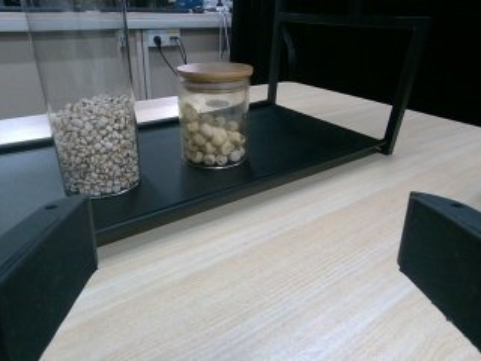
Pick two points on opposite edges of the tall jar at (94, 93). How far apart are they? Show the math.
True size ≈ 6.3 cm
Edge pixels: (45, 100), (132, 89)
Size in pixels = sqrt((132 - 45)^2 + (100 - 89)^2) = 88 px
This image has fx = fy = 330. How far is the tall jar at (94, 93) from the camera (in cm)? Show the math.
Depth = focal length * true size / size in pixels = 330 * 6.3 / 88 = 23.6 cm
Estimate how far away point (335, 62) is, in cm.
119.2
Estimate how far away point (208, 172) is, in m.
0.32
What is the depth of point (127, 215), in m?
0.25
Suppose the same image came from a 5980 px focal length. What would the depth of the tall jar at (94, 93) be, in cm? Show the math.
Depth = focal length * true size / size in pixels = 5980 * 6.3 / 88 = 428.1 cm
